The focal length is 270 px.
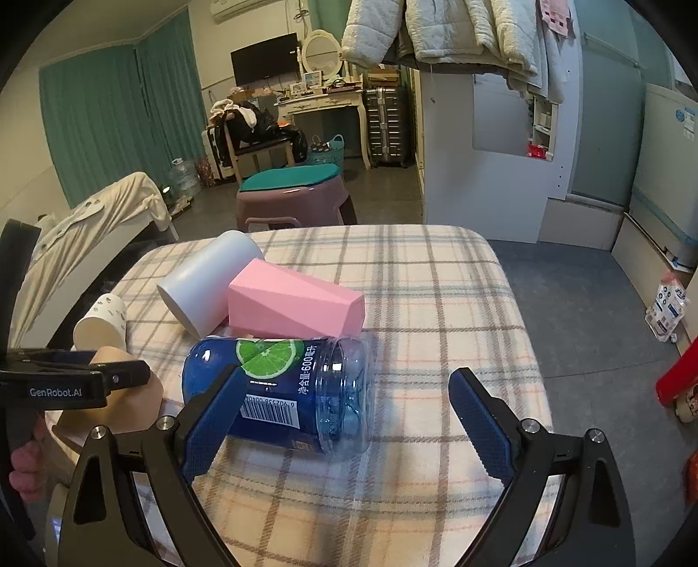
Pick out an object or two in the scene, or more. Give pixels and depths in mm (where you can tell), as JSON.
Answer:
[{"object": "purple stool", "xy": [292, 196], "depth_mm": 650}, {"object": "blue clear plastic jar", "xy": [284, 393]}]

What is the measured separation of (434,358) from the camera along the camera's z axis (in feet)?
0.636

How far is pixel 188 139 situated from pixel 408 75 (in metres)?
2.657

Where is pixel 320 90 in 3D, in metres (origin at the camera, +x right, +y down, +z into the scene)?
(-0.235, -1.689, 1.766)

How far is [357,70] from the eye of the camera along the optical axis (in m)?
1.759

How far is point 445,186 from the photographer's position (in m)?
1.036

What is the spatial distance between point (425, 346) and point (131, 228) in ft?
5.725

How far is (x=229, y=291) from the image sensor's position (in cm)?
19.3

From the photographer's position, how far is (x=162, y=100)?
211.8 cm

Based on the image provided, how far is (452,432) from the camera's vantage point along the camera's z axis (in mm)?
149

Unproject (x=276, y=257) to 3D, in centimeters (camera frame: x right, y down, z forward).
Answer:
(-8.9, -4.3, 32.2)

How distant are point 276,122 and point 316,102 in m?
0.512

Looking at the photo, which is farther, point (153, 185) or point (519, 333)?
point (153, 185)

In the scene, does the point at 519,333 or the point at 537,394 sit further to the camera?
the point at 519,333

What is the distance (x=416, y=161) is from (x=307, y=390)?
7.196ft

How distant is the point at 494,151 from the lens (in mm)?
915

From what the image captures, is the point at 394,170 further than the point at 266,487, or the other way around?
the point at 394,170

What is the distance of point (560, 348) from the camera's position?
686 millimetres
